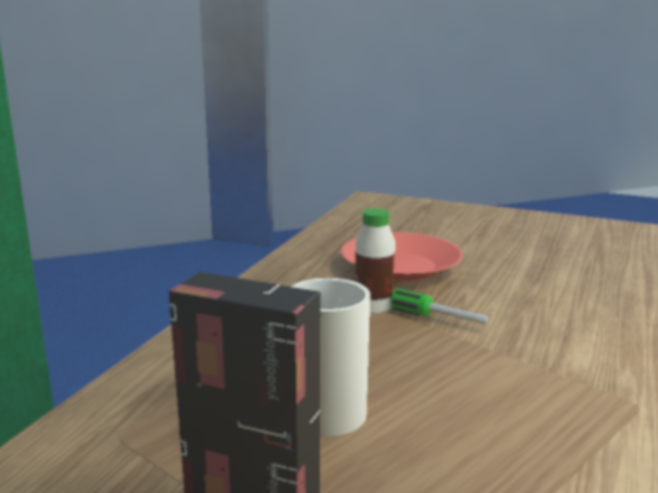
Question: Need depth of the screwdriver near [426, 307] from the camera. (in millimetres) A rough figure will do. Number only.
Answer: 843

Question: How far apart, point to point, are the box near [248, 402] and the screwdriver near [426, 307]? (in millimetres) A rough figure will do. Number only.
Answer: 398

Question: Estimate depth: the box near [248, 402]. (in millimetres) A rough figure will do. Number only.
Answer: 480

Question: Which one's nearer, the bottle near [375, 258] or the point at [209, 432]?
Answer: point at [209, 432]

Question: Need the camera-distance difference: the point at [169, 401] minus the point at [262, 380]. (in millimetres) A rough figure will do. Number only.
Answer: 210

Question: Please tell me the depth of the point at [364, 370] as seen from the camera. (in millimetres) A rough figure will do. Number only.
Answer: 630

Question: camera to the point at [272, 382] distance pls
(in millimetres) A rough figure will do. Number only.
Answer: 467

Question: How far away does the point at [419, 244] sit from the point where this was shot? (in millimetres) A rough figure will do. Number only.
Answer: 1048

